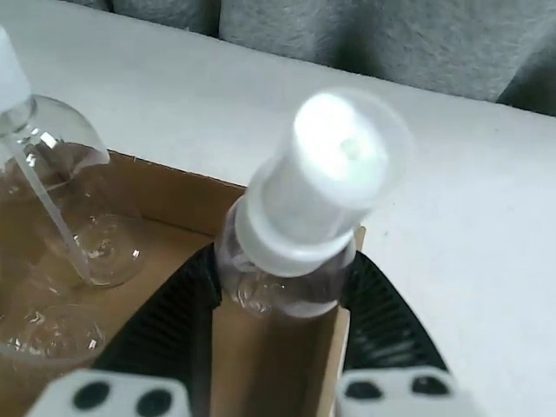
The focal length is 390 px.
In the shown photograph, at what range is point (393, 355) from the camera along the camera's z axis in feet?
0.276

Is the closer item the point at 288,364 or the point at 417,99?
the point at 288,364

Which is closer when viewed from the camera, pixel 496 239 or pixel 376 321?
pixel 376 321

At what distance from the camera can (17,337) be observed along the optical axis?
0.640 ft

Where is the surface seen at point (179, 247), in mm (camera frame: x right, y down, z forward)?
(-61, 22, 226)

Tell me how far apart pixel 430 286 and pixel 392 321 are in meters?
0.156

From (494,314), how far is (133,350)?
0.710 ft

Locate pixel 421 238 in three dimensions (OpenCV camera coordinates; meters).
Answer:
(0.088, 0.019, 0.253)

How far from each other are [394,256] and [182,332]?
0.178 m

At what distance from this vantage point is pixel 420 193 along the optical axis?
0.271 metres

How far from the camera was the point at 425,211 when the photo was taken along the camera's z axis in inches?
10.38

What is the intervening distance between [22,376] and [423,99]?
0.318m

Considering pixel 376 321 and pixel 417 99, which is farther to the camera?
pixel 417 99

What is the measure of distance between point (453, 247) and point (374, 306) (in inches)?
6.77

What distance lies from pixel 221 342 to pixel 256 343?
0.061ft

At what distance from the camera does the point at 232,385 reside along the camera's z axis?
197mm

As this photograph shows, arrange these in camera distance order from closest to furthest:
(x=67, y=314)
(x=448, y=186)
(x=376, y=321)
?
1. (x=376, y=321)
2. (x=67, y=314)
3. (x=448, y=186)

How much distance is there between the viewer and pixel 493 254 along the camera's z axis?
0.252 meters

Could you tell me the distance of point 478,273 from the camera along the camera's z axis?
244 millimetres

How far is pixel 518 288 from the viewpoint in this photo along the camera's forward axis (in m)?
0.242

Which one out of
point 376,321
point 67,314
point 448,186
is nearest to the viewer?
point 376,321

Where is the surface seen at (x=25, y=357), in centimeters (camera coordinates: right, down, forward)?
(-12.7, 7.3, 19.2)

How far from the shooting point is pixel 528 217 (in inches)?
10.61
